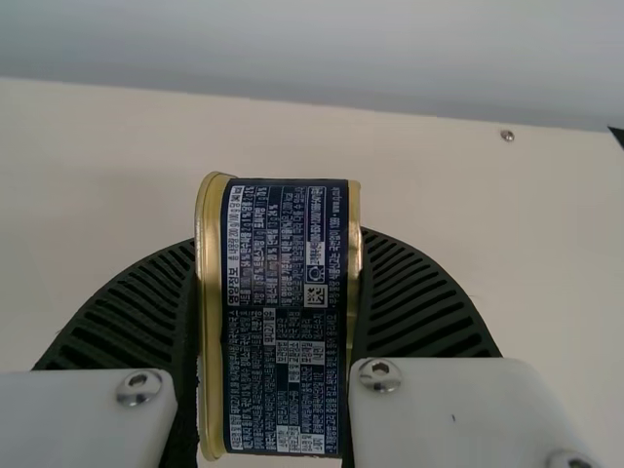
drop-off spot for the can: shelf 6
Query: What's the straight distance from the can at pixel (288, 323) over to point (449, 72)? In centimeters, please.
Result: 36.3
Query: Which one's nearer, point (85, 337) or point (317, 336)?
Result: point (85, 337)
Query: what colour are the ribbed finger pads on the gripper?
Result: the ribbed pads are black.
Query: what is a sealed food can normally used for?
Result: storing and preserving food
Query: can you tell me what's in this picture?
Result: a gripper with ribbed black pads is holding a dark blue can with gold rims on its side, above a plain pale surface.
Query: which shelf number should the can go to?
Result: shelf 6
